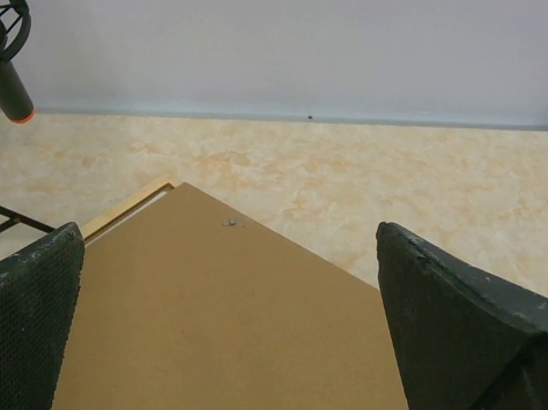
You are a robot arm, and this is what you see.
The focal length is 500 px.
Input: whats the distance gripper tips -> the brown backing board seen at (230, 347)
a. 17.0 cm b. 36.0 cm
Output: b
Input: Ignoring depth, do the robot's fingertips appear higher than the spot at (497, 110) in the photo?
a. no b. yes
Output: a
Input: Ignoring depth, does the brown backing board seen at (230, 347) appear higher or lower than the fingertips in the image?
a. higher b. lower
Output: b
